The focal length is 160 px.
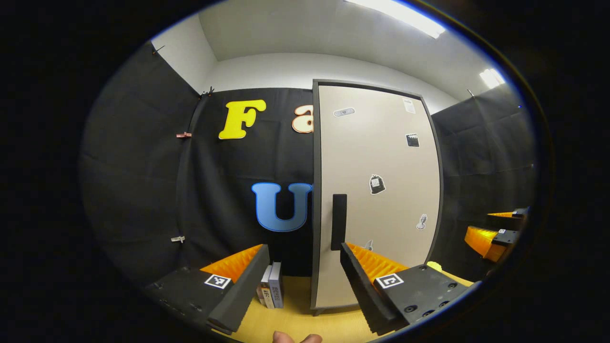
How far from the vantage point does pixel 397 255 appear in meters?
0.309

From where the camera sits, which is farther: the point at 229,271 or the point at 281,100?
the point at 281,100

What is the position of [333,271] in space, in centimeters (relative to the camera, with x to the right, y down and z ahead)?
(7.9, 29.1, 31.9)

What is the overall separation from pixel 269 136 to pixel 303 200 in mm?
448

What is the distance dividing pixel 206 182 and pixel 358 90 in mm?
883

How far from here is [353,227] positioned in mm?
324

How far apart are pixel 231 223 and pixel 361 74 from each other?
1.542m

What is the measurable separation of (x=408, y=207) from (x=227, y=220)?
0.848 m

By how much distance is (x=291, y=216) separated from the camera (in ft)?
2.495

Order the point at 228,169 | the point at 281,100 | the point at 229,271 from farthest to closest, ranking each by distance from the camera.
the point at 281,100
the point at 228,169
the point at 229,271

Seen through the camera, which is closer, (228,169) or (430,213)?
(430,213)

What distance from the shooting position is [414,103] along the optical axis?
1.121 ft

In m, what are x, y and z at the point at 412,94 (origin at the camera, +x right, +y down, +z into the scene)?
(0.368, -0.306, 0.345)

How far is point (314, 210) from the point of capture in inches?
13.44

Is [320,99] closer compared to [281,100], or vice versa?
[320,99]

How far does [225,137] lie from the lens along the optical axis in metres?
0.792

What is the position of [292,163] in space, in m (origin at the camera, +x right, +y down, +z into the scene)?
(-0.060, -0.063, 0.808)

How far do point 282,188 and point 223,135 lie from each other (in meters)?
0.504

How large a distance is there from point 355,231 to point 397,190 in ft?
0.508

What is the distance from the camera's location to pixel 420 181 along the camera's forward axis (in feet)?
1.051

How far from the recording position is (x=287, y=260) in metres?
0.732

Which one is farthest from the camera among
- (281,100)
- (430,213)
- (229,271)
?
(281,100)

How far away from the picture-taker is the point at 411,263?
1.000 ft
